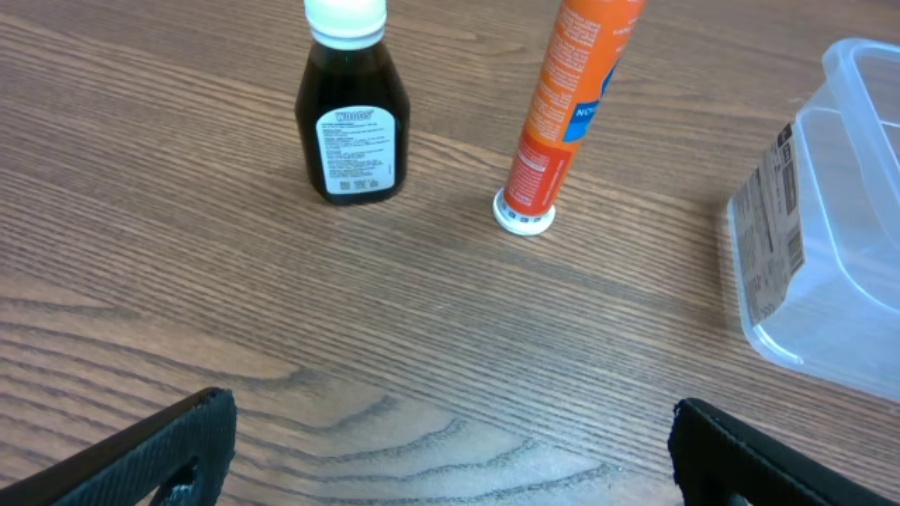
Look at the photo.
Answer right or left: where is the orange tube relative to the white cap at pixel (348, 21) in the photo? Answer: right
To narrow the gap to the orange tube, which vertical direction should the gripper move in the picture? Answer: up
